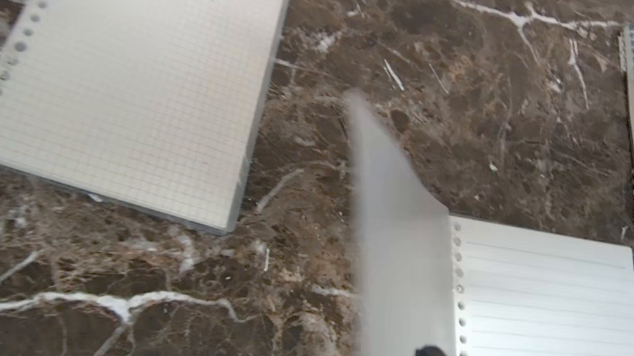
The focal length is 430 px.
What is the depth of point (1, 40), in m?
0.249
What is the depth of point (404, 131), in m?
0.319
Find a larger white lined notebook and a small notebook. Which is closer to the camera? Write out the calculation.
Larger white lined notebook: at (519, 300), depth ≈ 30.5 cm
Small notebook: at (114, 102), depth ≈ 25.3 cm
Comparison: 25.3 < 30.5
Answer: small notebook
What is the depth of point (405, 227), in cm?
29.4
